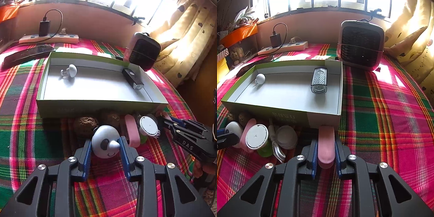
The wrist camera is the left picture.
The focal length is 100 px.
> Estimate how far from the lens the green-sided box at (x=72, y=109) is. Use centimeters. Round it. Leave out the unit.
12
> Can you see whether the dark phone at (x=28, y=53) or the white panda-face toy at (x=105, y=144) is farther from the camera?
dark phone
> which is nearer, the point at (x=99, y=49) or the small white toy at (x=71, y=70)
small white toy at (x=71, y=70)
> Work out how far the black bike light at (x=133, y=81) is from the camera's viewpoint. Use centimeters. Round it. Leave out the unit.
23
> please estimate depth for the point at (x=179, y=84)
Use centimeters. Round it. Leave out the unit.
85
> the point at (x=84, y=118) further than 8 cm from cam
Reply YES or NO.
YES.
